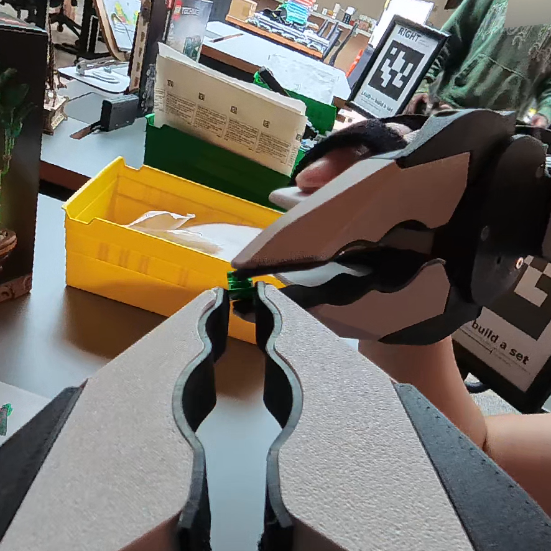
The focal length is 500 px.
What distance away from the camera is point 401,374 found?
35.0 cm

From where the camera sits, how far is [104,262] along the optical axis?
564 millimetres

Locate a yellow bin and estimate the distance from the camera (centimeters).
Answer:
(140, 249), 55.3 centimeters

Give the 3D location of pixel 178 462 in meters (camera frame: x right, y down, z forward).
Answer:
(-0.016, 0.030, 0.076)

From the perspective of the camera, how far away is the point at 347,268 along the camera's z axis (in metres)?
0.20

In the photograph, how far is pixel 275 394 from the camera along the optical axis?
0.337 feet

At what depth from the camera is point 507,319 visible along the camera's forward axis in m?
0.67

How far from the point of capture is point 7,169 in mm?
457

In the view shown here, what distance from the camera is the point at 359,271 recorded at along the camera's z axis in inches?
7.81

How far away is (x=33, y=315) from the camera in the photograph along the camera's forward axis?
1.707 feet

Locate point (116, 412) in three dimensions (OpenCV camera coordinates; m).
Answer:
(-0.029, 0.025, 0.086)
